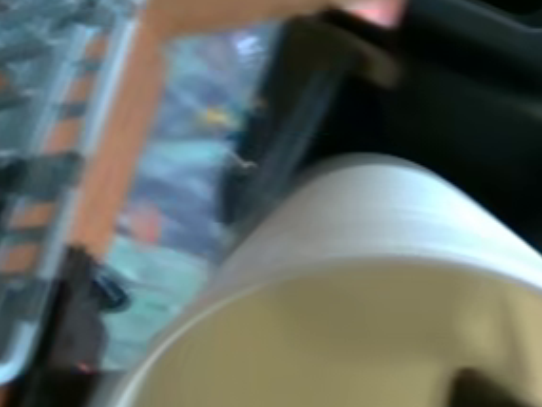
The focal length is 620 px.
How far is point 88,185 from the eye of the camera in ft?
1.931

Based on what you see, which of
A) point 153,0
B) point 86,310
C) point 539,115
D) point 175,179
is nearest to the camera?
point 539,115

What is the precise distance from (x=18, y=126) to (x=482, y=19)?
1.042 feet

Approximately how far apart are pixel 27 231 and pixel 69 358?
6.37 inches

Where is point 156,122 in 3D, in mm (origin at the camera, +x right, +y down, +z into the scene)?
(-166, -117, 879)

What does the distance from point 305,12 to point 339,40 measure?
25.20 inches

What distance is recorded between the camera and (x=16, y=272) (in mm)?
336

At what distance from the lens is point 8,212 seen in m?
0.363

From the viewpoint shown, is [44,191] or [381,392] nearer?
[381,392]

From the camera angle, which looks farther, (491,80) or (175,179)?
(175,179)

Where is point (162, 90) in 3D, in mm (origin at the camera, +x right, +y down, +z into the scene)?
(-147, -152, 816)

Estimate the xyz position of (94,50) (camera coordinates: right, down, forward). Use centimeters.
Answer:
(-12.7, -10.9, 42.7)

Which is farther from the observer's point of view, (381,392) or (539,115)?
(539,115)

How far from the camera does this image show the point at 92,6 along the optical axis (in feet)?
1.506

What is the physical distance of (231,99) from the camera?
0.883 m

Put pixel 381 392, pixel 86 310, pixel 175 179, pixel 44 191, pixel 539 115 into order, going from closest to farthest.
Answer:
1. pixel 381 392
2. pixel 539 115
3. pixel 44 191
4. pixel 86 310
5. pixel 175 179

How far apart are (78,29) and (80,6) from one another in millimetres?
31

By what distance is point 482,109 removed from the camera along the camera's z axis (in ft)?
0.573

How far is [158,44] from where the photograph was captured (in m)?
0.824

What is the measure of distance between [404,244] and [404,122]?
4.47 inches

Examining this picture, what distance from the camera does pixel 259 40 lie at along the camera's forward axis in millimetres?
816

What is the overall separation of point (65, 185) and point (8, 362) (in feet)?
0.377

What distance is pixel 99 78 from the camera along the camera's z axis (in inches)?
16.24
